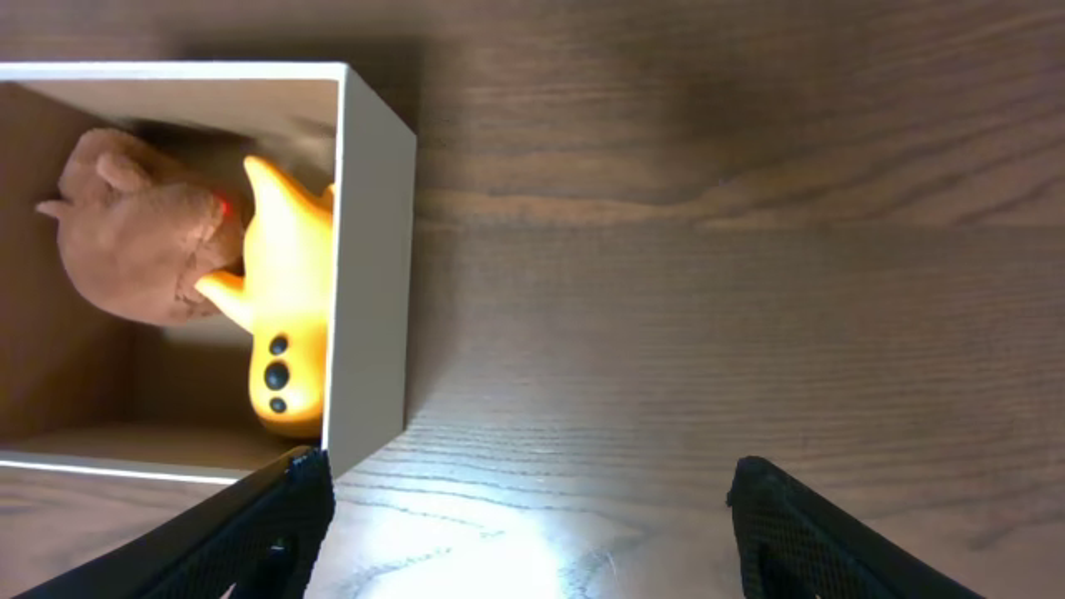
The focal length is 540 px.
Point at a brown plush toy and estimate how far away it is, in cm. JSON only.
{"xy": [150, 225], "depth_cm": 26.1}
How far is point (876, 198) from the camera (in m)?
0.307
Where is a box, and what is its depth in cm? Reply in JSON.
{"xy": [123, 391], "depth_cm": 34.1}
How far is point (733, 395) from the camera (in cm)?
31.2
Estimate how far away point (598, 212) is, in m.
0.322
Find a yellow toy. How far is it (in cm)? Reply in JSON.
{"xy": [275, 300], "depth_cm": 27.3}
